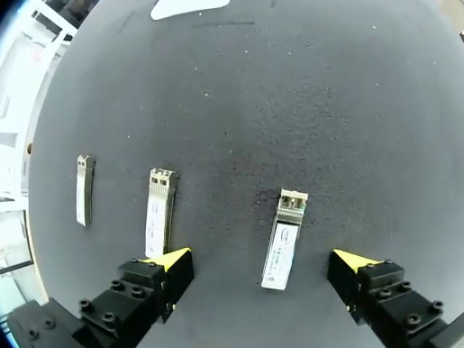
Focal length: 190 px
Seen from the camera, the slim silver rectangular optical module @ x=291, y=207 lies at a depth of 0.094 metres.
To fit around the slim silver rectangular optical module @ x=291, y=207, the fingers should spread 0.014 metres.
